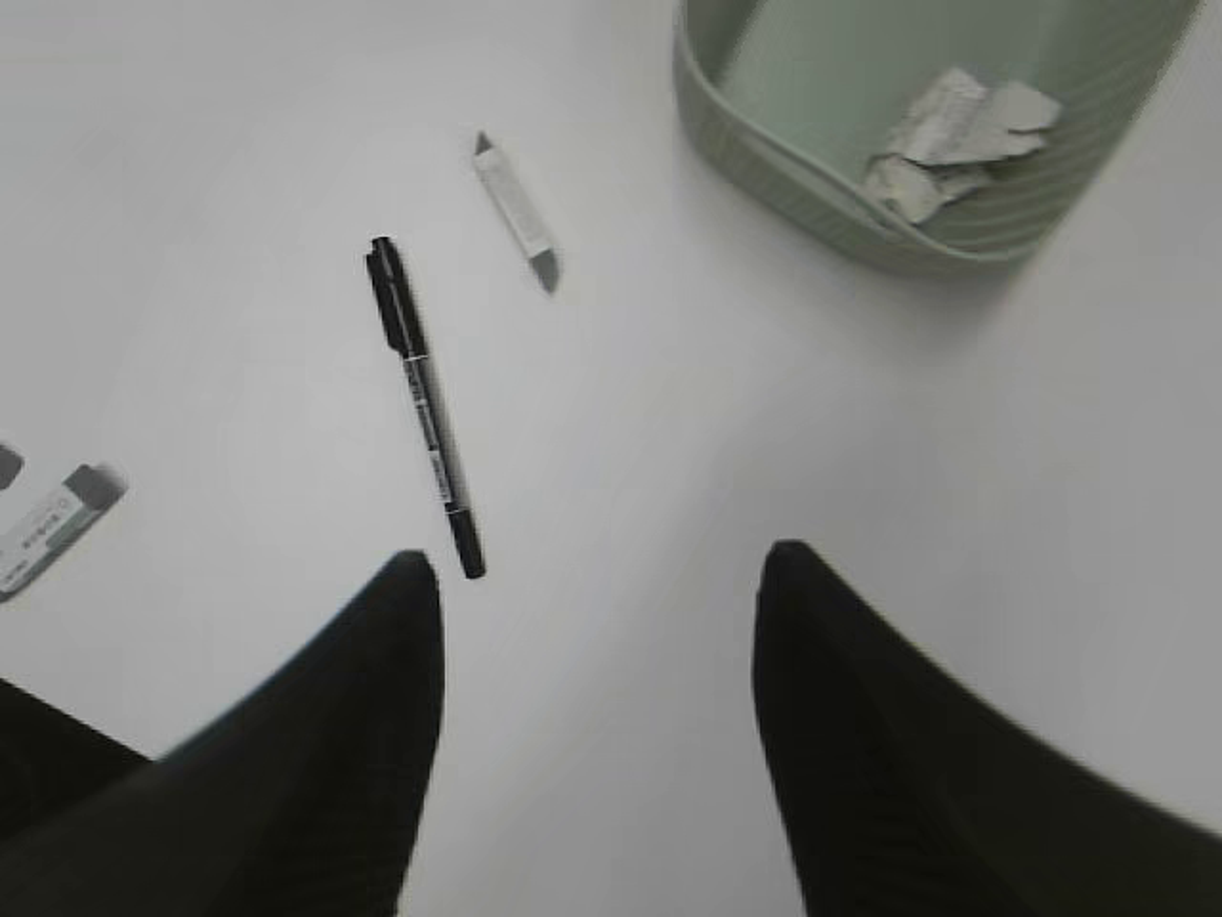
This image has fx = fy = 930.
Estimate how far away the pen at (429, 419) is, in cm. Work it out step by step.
Real size: about 13.6 cm
Endpoints: (376, 240), (477, 577)
Size in the image = sqrt((477 - 376)^2 + (577 - 240)^2) = 352 px
Distance = focal length * real size / size in the image = 930 * 13.6 / 352 = 35.9 cm
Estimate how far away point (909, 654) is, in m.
0.091
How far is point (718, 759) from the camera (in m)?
0.378
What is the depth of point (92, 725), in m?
0.362
